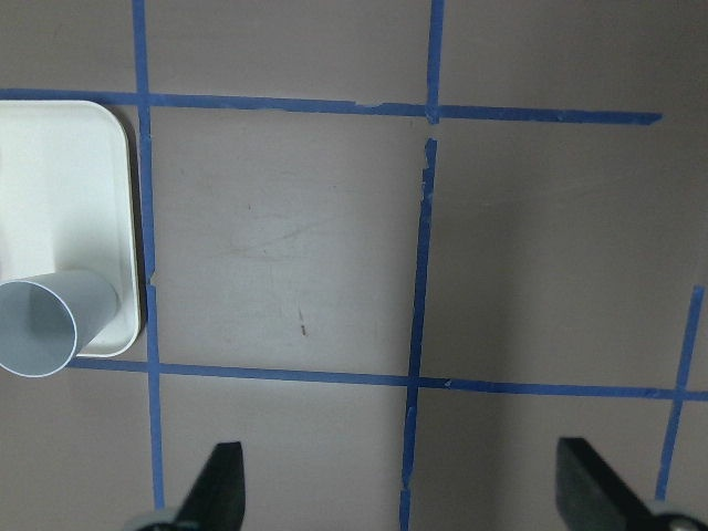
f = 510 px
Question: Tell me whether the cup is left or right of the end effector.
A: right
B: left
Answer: B

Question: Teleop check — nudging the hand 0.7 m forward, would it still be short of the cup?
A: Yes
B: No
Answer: B

